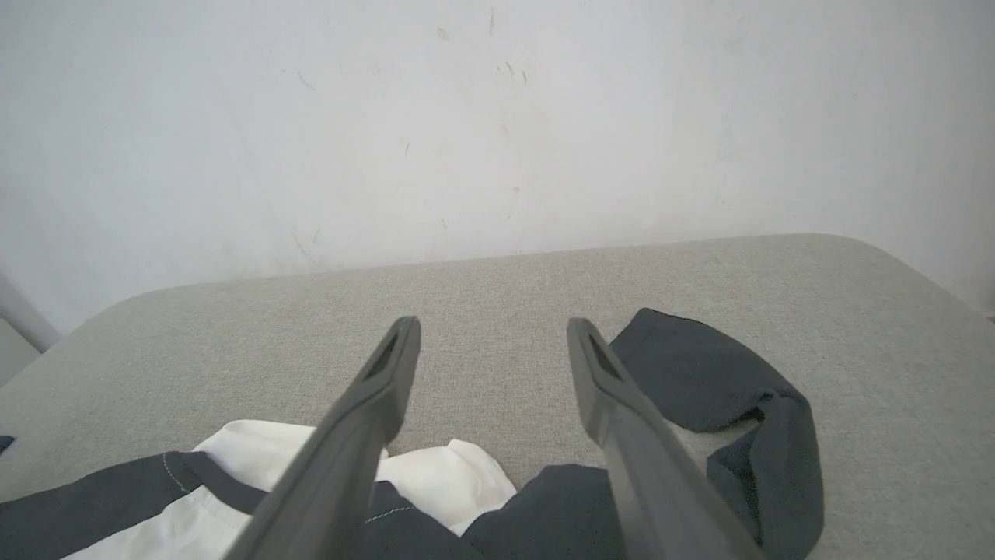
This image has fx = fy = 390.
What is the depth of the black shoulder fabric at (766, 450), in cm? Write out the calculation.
True size ≈ 17.5 cm
Edges: (663, 313), (823, 526)
Size in the image = √((823 − 663)² + (526 − 313)²) = 266 px
Distance from the camera = focal length × true size ÷ size in the image = 390 × 17.5 ÷ 266 = 25.7 cm
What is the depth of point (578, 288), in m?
0.408
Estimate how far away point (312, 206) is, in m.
0.630
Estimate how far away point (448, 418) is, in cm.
28.4
